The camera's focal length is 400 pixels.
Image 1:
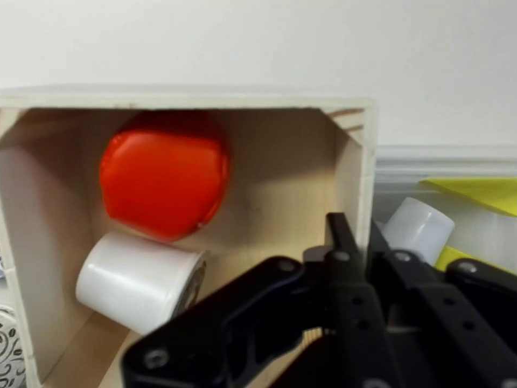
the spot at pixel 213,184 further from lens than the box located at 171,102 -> yep
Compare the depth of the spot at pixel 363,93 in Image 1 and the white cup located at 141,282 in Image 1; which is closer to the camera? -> the white cup located at 141,282 in Image 1
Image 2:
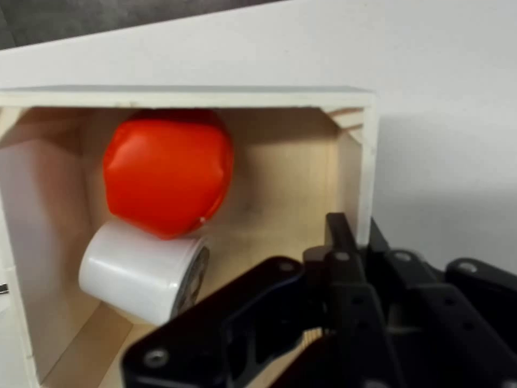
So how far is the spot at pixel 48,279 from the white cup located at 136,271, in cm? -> 3.6 cm
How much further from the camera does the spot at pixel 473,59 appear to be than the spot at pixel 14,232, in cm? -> 7.9 cm
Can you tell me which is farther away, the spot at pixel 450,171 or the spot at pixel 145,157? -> the spot at pixel 450,171
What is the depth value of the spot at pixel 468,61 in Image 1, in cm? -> 26.2 cm
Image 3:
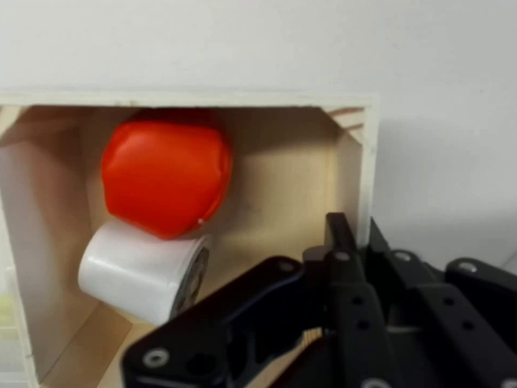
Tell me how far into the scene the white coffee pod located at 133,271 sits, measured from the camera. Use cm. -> 15.5 cm
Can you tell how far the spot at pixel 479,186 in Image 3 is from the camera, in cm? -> 26.2 cm
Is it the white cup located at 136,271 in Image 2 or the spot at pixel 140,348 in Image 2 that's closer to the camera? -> the spot at pixel 140,348 in Image 2
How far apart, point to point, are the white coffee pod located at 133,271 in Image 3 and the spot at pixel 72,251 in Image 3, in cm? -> 4.0 cm
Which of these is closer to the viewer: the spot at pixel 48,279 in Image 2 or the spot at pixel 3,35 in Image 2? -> the spot at pixel 48,279 in Image 2
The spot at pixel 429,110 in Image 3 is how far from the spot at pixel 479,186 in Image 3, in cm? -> 6.7 cm
